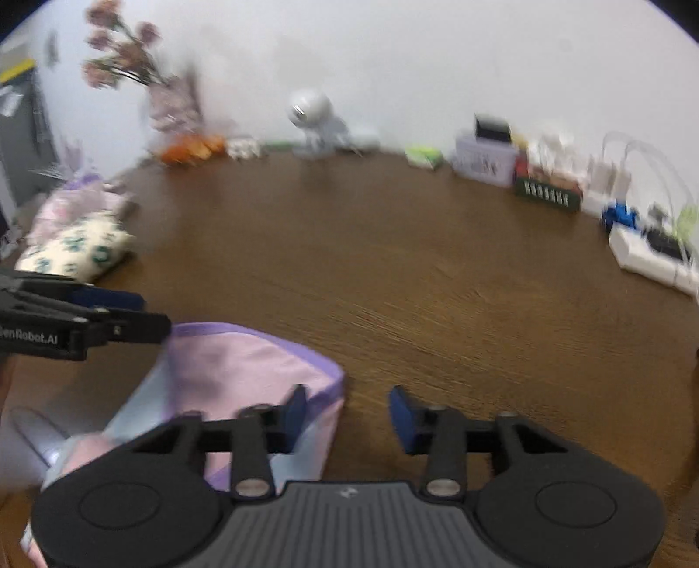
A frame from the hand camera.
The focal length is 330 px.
The distance between the lens and the garment located at 244,371 is 8.2 inches.
The camera depth at the spot at 485,100 is 16.8 inches.
The z-distance from the camera to the spot at 126,215 is 18.3 inches.
The nearer to the camera, of the spot at 362,157 and the spot at 502,247, is the spot at 502,247.
The actual distance between the spot at 459,383 and the garment located at 244,371 is close to 5.6 inches.
Between the spot at 555,238 and the spot at 445,52, the one that comes first in depth is the spot at 555,238.
The distance separating the spot at 485,100 and the spot at 445,52 is roughly 4.3 inches.
